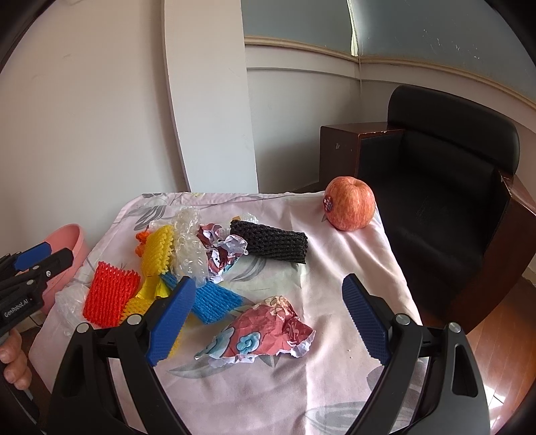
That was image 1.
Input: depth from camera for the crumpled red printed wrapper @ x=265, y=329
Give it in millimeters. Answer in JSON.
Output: {"estimate_mm": 148}
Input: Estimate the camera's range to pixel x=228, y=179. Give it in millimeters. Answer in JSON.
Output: {"estimate_mm": 755}
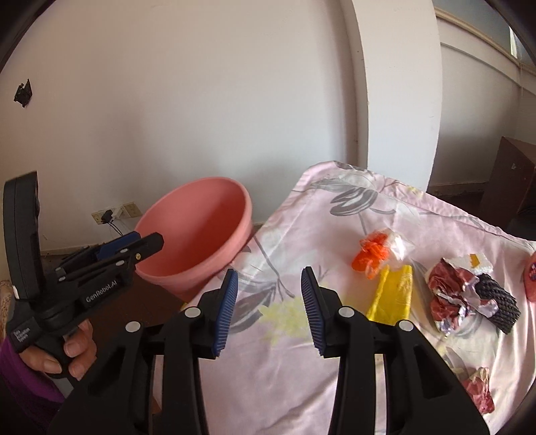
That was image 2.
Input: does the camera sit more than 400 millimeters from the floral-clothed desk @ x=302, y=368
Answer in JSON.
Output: {"estimate": false}
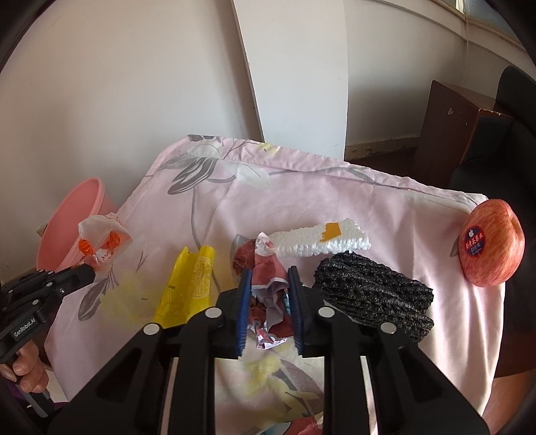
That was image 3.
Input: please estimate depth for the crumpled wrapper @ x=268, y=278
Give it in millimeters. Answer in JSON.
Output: {"estimate_mm": 114}
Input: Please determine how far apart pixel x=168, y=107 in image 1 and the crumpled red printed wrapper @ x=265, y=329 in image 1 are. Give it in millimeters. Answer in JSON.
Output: {"estimate_mm": 753}
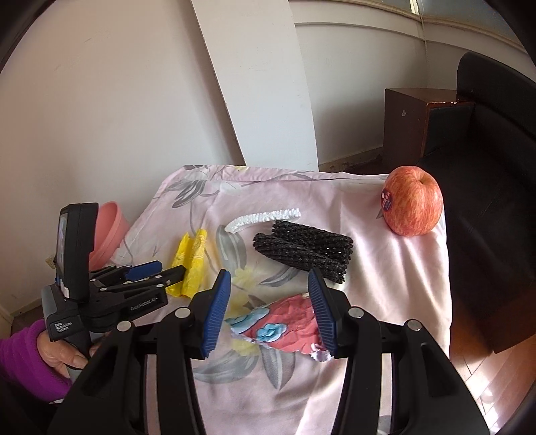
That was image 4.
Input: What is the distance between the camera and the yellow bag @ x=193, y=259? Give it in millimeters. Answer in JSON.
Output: {"estimate_mm": 236}
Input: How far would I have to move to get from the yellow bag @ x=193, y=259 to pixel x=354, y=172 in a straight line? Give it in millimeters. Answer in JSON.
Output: {"estimate_mm": 1090}
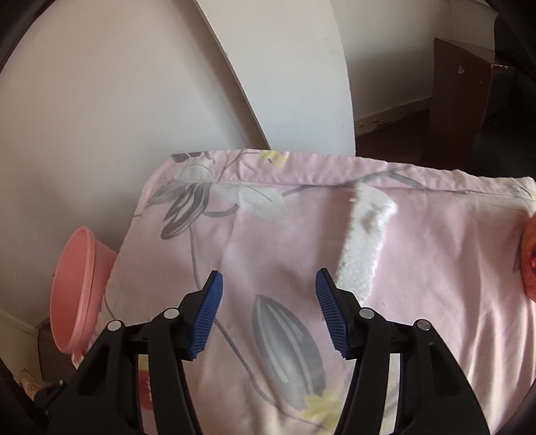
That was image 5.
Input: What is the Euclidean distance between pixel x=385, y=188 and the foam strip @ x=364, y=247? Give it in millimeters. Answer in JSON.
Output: {"estimate_mm": 51}
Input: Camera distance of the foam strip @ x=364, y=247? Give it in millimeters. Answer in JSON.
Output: {"estimate_mm": 131}
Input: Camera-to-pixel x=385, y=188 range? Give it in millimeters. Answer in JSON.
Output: {"estimate_mm": 141}
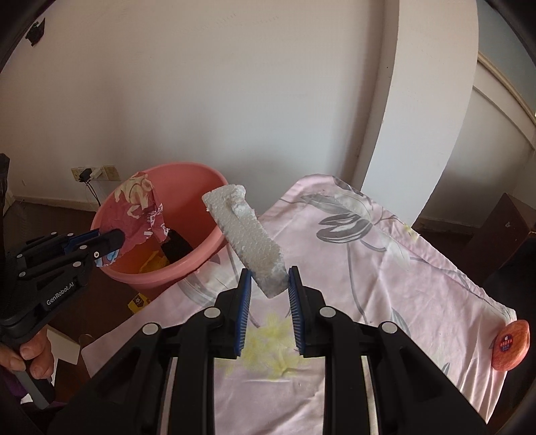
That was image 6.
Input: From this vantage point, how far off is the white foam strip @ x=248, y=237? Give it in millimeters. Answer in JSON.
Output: {"estimate_mm": 136}
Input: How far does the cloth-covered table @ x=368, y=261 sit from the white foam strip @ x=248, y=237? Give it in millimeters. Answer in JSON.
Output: {"estimate_mm": 179}
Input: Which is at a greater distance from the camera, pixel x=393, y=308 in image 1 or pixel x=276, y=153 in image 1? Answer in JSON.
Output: {"estimate": "pixel x=276, y=153 in image 1"}
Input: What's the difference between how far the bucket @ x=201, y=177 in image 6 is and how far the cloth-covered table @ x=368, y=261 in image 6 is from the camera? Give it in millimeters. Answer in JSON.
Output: {"estimate_mm": 85}
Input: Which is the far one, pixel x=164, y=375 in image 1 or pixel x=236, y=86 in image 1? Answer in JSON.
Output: {"estimate": "pixel x=236, y=86 in image 1"}
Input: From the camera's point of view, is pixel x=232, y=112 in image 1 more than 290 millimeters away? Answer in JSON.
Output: {"estimate": true}
